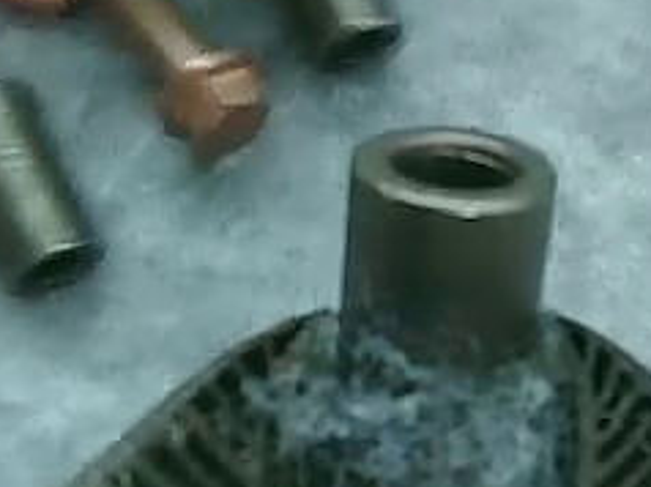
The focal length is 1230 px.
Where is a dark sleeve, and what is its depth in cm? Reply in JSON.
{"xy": [452, 233], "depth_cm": 10.2}
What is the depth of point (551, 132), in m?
0.213
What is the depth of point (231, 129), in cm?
20.9
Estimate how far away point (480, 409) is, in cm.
10.5
